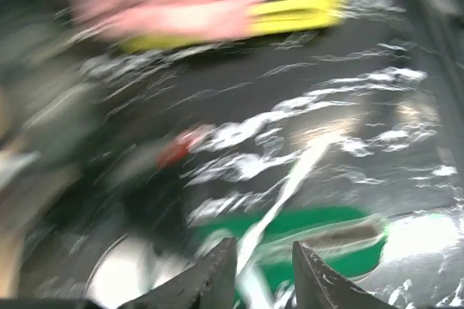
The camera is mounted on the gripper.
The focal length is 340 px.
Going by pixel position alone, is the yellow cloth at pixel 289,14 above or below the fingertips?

Above.

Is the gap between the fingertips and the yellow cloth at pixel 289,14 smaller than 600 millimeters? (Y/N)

Y.

